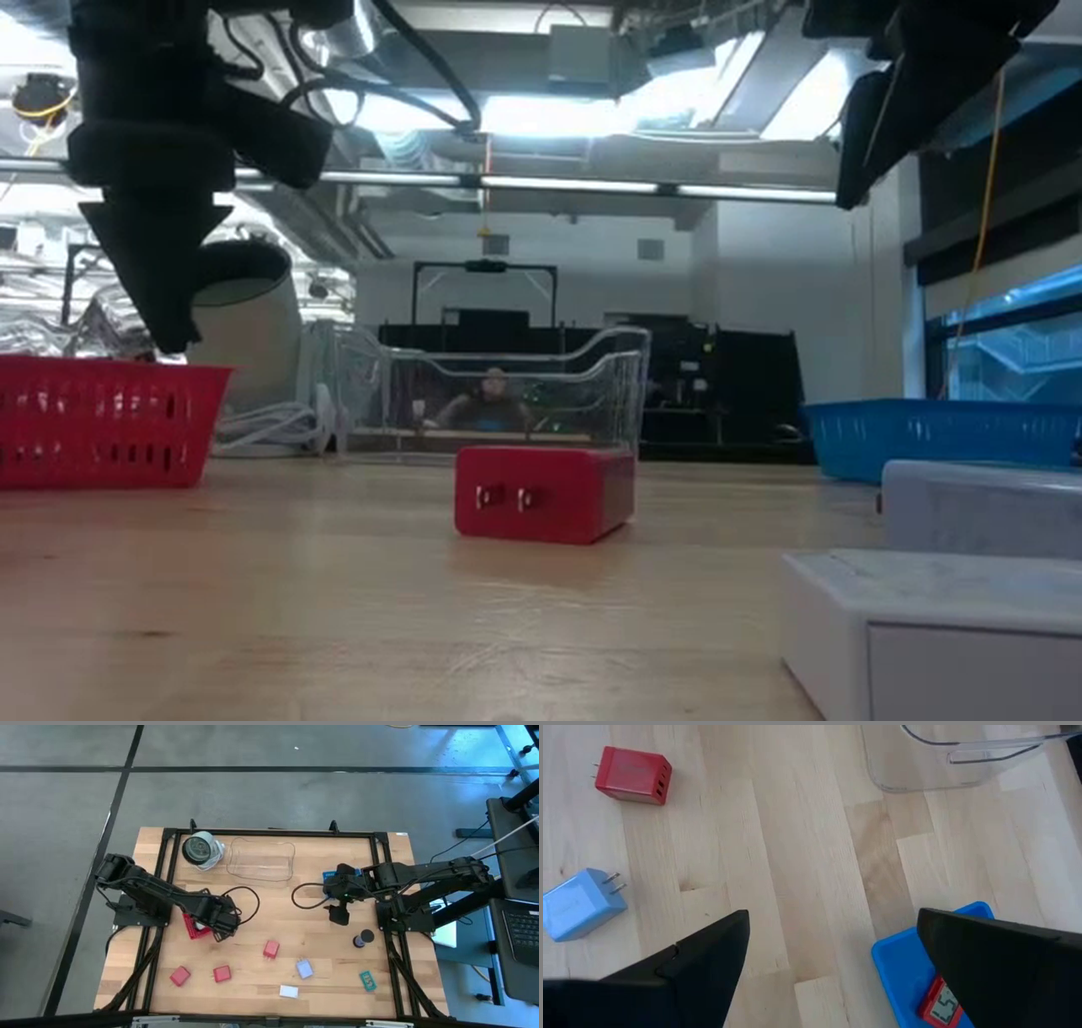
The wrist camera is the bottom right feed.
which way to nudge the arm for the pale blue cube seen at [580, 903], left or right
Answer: left
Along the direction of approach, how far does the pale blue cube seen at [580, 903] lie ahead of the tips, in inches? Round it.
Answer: approximately 5 inches
